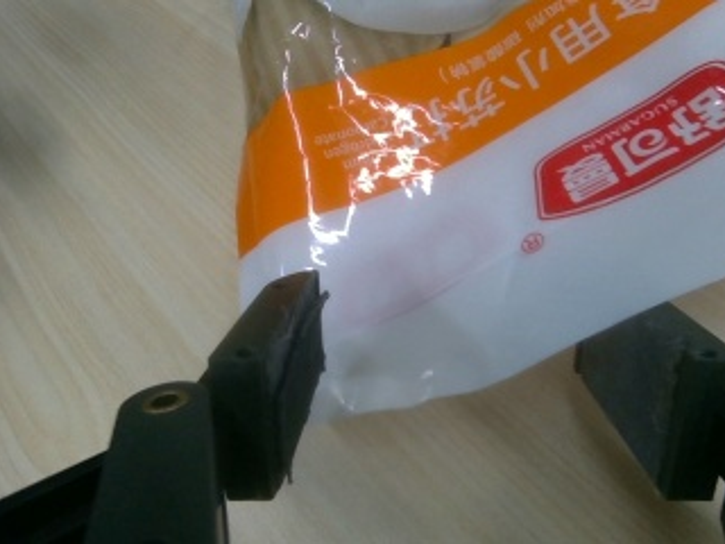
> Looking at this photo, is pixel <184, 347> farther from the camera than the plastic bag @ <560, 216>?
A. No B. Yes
B.
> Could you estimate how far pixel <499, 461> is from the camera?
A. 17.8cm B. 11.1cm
B.
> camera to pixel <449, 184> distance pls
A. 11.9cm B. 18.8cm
A.
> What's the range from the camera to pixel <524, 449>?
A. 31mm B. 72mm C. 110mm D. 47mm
C.
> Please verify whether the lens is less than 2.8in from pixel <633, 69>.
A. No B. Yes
A.
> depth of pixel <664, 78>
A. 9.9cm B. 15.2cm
A.
